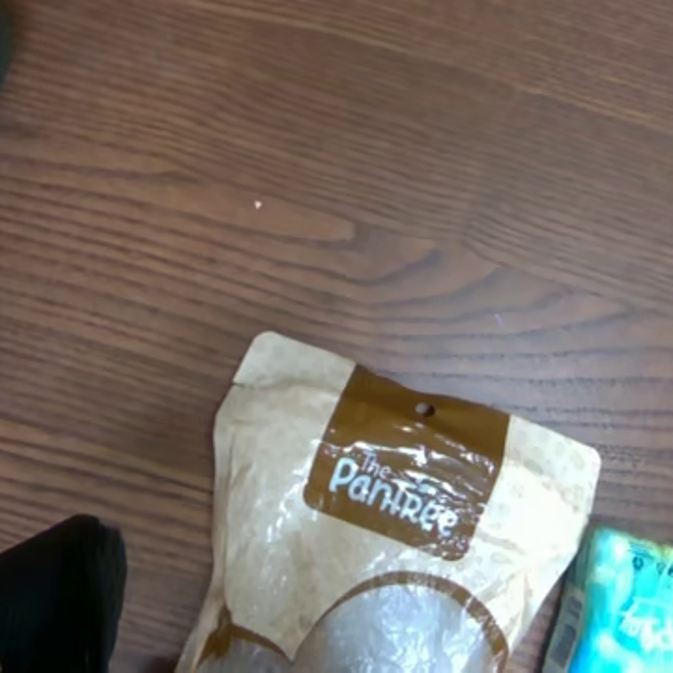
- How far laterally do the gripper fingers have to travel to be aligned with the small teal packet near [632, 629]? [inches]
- Best guess: 3.4in right.
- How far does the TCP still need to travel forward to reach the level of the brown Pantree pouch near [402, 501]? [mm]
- I'd say 108mm.
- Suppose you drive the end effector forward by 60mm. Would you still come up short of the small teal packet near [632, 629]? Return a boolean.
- true
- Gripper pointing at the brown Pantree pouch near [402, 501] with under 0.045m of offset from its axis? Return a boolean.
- false
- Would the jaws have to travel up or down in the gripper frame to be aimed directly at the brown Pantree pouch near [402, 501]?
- Move down.
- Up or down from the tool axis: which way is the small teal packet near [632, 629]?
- It's down in the gripper's frame.
